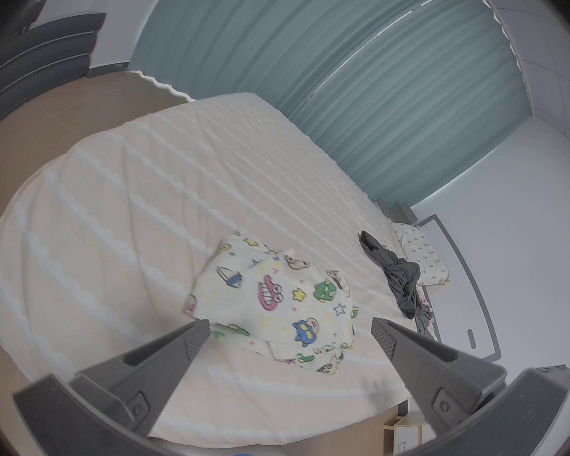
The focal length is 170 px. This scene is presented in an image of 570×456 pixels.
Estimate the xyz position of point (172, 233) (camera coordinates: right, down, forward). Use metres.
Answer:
(-0.167, 0.007, 0.230)

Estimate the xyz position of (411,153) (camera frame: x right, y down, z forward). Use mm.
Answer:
(1233, -749, 1387)

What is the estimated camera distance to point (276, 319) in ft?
0.704

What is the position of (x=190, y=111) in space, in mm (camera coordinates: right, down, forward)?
(-292, -363, 440)

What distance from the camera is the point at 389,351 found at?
6.7 cm

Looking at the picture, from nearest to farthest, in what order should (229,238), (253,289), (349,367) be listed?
1. (253,289)
2. (229,238)
3. (349,367)

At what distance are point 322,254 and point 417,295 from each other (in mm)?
653

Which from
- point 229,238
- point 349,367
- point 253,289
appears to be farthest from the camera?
point 349,367

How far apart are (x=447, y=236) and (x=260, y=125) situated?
185.9 cm

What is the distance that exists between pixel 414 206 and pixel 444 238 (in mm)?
661

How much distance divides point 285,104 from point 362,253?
130.4 cm

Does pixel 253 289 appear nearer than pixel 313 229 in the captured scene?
Yes

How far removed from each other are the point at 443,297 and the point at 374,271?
110.6 centimetres

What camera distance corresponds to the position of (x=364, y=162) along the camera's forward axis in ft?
5.022

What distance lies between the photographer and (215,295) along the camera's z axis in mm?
183

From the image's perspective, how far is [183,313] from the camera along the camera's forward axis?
0.596 ft

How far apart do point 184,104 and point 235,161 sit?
29.4 centimetres

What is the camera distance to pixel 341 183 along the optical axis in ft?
3.406

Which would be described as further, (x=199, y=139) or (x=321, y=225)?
(x=321, y=225)

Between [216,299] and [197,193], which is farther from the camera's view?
[197,193]

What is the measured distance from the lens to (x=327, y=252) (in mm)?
484

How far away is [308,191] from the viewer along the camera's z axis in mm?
627

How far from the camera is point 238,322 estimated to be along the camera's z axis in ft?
0.585
